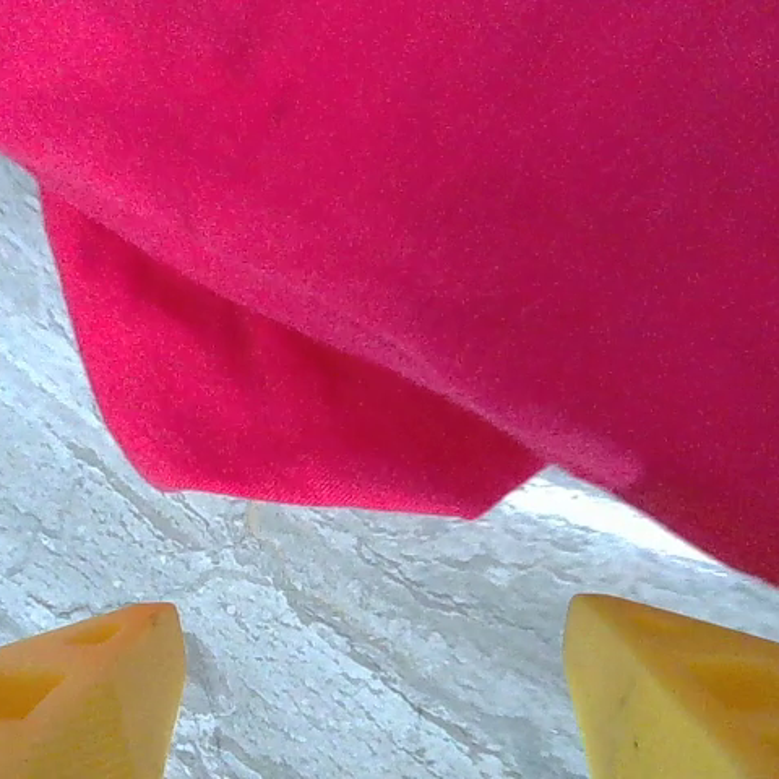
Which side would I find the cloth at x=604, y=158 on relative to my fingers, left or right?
right

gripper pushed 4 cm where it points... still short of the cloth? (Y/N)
N

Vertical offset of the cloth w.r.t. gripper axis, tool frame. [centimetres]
6.4 cm up

